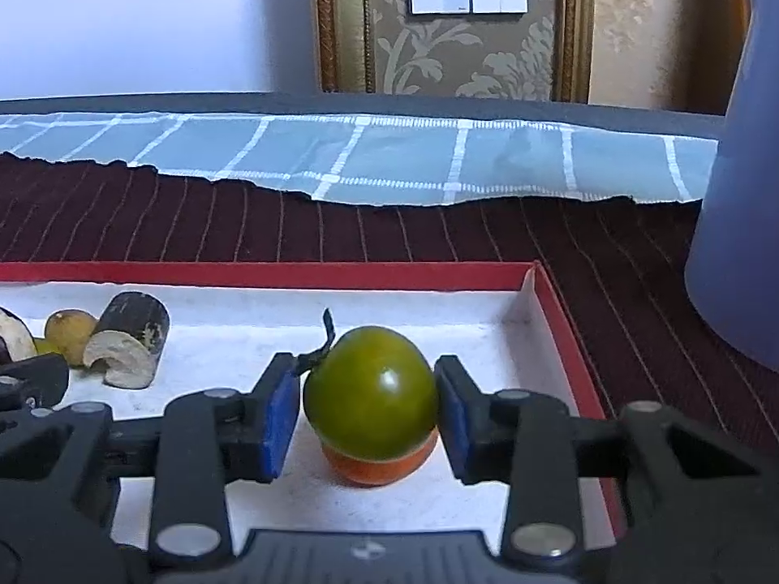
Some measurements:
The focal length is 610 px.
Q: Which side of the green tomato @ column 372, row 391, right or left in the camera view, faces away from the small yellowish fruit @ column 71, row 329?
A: right
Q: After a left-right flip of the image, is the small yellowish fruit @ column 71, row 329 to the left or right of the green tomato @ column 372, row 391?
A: right
